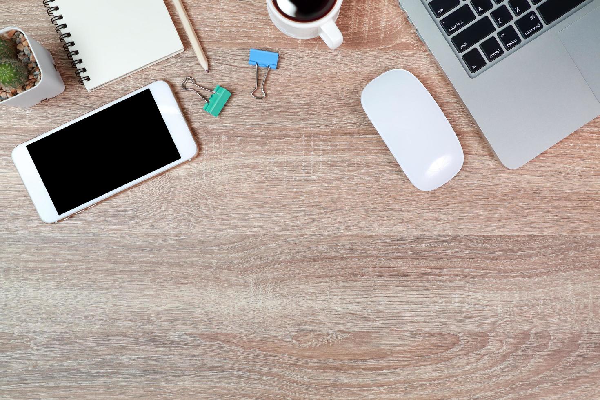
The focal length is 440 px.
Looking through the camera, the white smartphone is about 0.409 metres away.
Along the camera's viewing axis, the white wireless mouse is 0.391 metres out.
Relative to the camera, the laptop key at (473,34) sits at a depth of 0.381 metres.
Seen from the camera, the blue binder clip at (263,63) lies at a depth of 0.405 metres.
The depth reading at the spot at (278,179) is 0.417 metres.
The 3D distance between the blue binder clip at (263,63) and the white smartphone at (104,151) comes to 0.166 metres.
